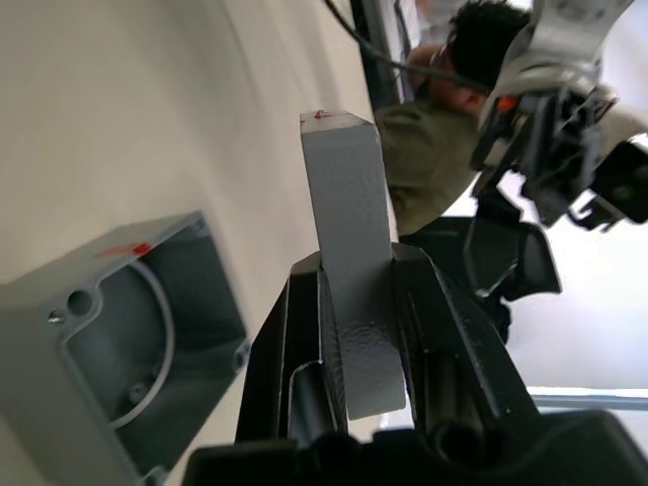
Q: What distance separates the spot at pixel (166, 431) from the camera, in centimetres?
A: Looks like 14.3 cm.
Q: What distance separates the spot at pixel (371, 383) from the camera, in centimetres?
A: Looks like 9.7 cm.
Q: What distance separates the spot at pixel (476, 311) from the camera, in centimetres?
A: Looks like 7.2 cm.
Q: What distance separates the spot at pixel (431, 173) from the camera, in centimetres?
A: Looks like 91.1 cm.
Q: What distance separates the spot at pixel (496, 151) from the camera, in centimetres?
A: Looks like 22.1 cm.
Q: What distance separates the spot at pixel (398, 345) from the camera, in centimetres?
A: Looks like 9.4 cm.
